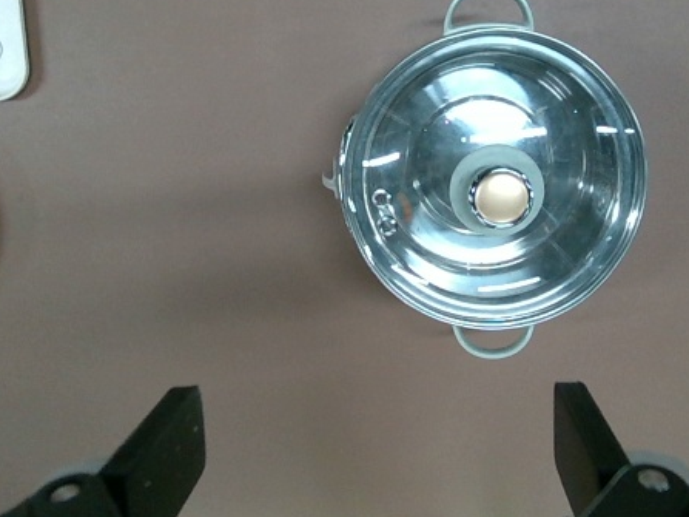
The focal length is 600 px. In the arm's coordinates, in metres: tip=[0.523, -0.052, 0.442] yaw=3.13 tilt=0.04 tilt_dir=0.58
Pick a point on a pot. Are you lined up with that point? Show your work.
Pot: pixel (487, 181)
Spot straight below the gripper: (417, 180)
Offset right in the picture ≈ 0.054 m
Offset up in the picture ≈ 0.020 m
Picture right, in the arm's axes = (cos(yaw), sin(yaw)) = (cos(3.13), sin(3.13)) = (-1.000, 0.012)
Picture up, in the arm's axes = (-sin(yaw), cos(yaw)) = (-0.012, -1.000)
Move = offset right · picture right + offset up · picture up = 0.054 · (-1.000, 0.012) + 0.020 · (-0.012, -1.000) = (-0.054, -0.019) m
Goal = tip + move = (0.523, -0.052) + (-0.054, -0.019) = (0.469, -0.071) m
Distance to move = √((-0.054)² + (-0.019)²) = 0.057 m
Lined up (within 0.02 m)? 0.057 ≥ 0.02, so no
